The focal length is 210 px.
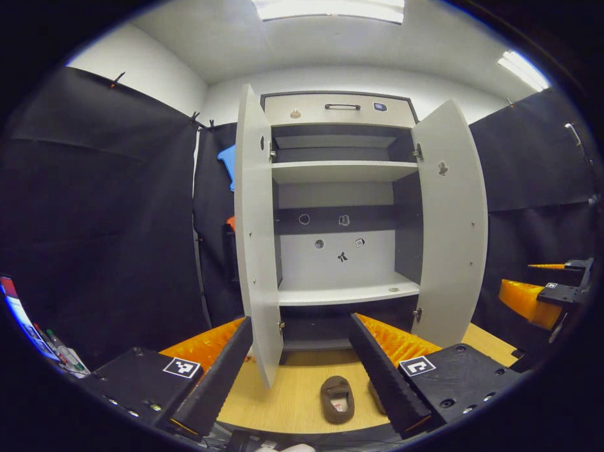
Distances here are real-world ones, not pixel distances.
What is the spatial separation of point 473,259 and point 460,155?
270 millimetres

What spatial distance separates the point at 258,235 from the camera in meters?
0.398

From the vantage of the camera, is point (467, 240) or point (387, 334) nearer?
point (387, 334)

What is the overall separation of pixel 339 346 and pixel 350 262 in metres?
0.396

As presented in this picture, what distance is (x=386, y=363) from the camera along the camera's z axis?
0.074 metres

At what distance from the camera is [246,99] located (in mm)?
311

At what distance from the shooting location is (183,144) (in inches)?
36.47

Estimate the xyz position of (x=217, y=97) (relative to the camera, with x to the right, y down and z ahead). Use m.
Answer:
(-0.803, -1.388, 1.469)

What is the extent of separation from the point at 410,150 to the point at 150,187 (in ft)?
3.572

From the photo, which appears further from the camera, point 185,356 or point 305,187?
point 305,187

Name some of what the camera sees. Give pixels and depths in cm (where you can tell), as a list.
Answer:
- wooden bench [292,393]
- shoe cabinet [338,207]: 82.6 cm

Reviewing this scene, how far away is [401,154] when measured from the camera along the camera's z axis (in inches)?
25.86

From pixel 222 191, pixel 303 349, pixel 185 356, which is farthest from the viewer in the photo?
pixel 222 191

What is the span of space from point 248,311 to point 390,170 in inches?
24.02

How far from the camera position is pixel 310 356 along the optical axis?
622mm

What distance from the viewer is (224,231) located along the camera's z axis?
1.116 meters

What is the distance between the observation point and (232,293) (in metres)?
1.130

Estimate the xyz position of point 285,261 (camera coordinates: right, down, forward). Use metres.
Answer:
(-0.066, 0.167, 0.829)
